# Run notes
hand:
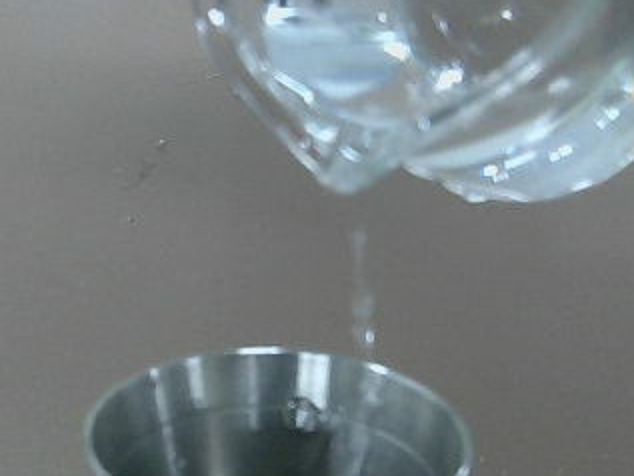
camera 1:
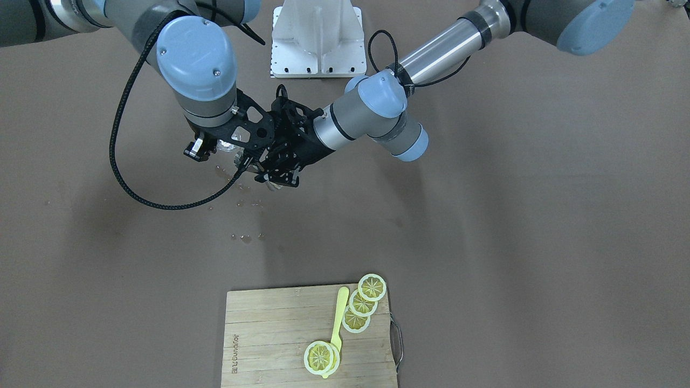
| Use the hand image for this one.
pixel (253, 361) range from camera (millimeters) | 131 |
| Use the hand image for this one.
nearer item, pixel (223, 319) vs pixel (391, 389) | pixel (391, 389) |
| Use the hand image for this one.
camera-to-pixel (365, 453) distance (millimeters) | 126 |
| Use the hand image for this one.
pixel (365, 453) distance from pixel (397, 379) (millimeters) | 11 |
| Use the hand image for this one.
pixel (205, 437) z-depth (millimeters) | 130 |
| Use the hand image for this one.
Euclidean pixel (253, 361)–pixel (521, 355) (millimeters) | 266 |
